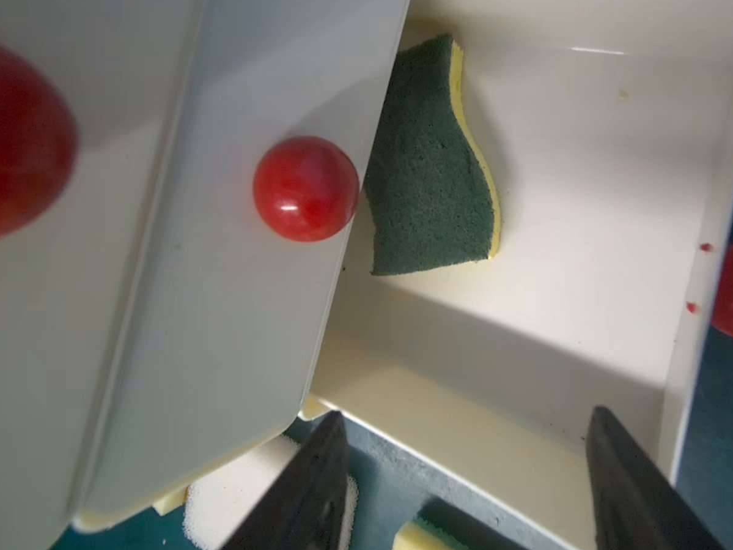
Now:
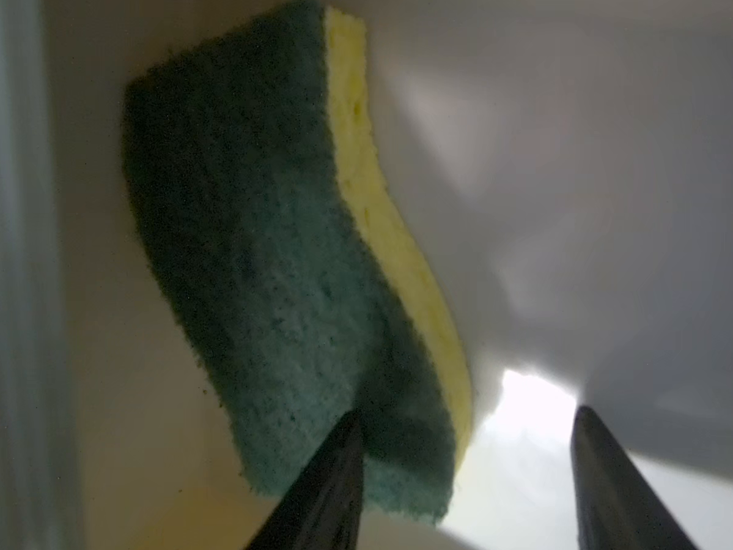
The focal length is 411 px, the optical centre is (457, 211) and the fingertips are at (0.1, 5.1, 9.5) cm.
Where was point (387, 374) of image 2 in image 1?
[465, 182]
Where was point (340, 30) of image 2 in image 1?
[456, 50]
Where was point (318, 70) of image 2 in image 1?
[448, 60]
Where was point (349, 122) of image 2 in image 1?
[455, 86]
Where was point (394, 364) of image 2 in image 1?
[469, 176]
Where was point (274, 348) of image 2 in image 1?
[409, 182]
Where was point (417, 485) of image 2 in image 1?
[476, 241]
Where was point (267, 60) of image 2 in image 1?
[428, 56]
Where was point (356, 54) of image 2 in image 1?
[459, 63]
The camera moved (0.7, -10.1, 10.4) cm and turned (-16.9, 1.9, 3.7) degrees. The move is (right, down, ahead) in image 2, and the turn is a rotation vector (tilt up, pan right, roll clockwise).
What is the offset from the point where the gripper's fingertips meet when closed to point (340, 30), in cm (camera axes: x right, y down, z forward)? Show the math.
Match in image 1: (456, 50)
Lens distortion: small, but non-square pixels can throw off triangulation
Estimated depth ≈ 8.8 cm
Right of the camera ≈ -2.5 cm
Down from the camera ≈ -3.6 cm
Offset = (right, down, depth) - fingertips = (-2.5, -3.6, 8.8) - (0.1, 5.1, 9.5) = (-2.6, -8.7, -0.7) cm
Between the fingers? no
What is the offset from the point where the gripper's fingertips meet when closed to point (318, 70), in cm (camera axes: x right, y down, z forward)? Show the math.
Match in image 1: (448, 60)
Lens distortion: small, but non-square pixels can throw off triangulation
Estimated depth ≈ 8.8 cm
Right of the camera ≈ -3.0 cm
Down from the camera ≈ -2.8 cm
Offset = (right, down, depth) - fingertips = (-3.0, -2.8, 8.8) - (0.1, 5.1, 9.5) = (-3.1, -7.9, -0.7) cm
Between the fingers? no
